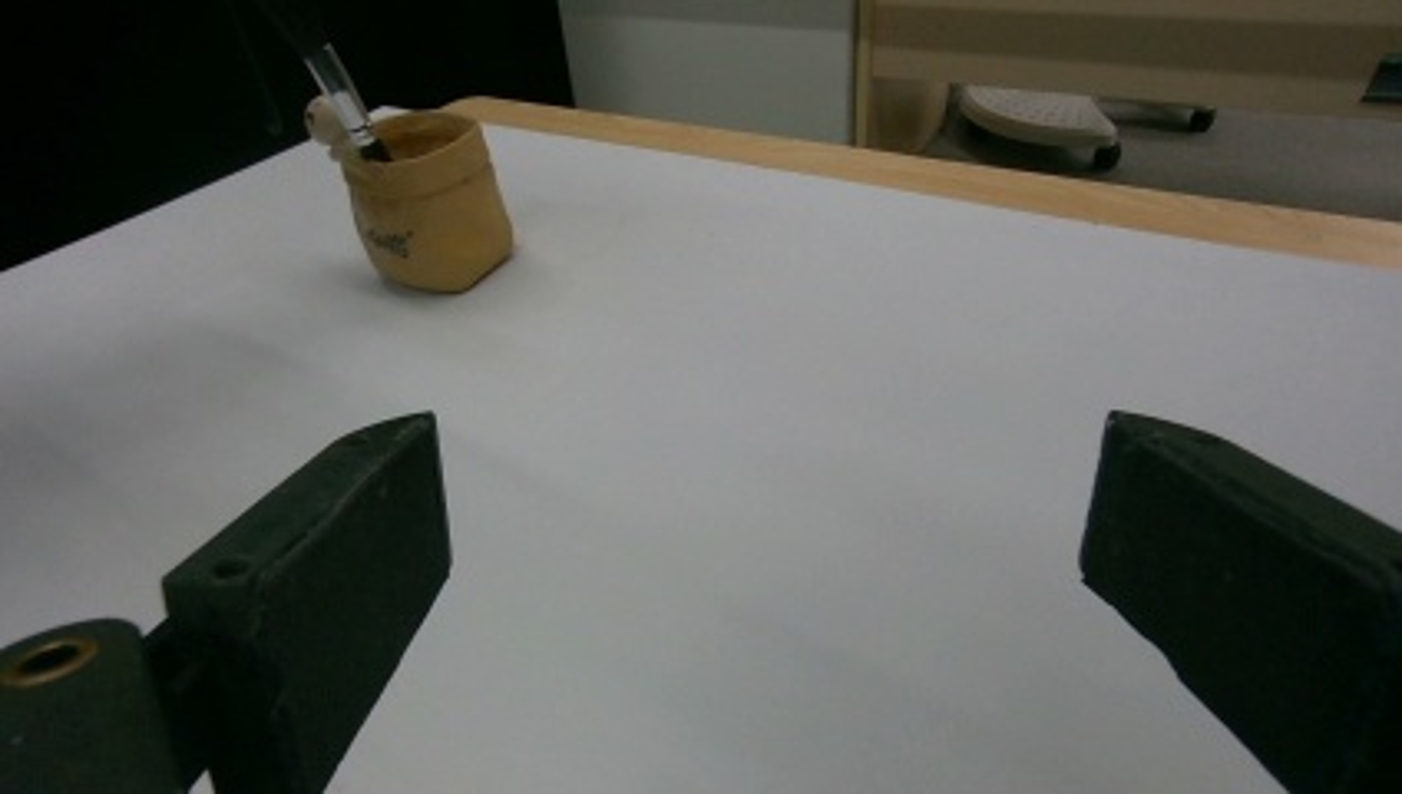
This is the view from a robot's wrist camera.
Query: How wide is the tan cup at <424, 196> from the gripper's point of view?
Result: 8 cm.
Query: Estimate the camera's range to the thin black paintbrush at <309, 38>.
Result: 32 cm.
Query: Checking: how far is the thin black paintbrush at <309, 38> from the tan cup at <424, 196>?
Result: 8 cm.
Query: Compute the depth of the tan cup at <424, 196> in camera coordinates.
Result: 36 cm.
